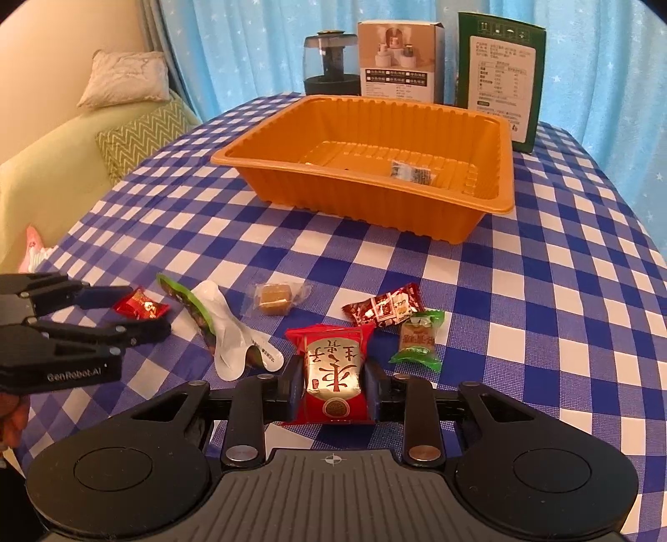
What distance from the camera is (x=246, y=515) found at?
0.132ft

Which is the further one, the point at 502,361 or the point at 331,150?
the point at 331,150

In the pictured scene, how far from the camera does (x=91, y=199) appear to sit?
3.299 feet

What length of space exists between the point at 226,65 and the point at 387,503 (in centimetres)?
143.3

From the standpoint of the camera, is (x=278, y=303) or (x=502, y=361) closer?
(x=502, y=361)

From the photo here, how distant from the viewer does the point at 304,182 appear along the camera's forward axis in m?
0.26

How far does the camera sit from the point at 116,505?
0.04m

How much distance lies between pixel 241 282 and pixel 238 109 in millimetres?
615

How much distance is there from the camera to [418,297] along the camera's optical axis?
0.20 m

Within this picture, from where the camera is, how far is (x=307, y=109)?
375 mm

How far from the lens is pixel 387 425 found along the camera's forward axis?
16.1cm

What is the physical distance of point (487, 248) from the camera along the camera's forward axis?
247mm

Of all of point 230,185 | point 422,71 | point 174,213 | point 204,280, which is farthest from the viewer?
point 422,71

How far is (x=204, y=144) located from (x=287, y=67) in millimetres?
640

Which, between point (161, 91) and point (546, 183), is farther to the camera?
point (161, 91)

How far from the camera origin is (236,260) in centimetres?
26.7

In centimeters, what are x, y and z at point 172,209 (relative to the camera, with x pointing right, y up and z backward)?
(-19.9, 9.9, -34.5)

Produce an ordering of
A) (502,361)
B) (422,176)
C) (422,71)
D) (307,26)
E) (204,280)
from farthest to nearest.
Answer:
(307,26) > (422,71) > (422,176) > (204,280) > (502,361)

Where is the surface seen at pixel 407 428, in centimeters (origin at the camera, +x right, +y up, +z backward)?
(1.8, -3.3, -6.7)

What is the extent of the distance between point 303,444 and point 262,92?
1.19 m

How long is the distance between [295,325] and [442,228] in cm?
13.9

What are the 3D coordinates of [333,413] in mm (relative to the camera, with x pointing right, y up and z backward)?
(1, -52, -123)

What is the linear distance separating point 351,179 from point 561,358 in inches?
7.84
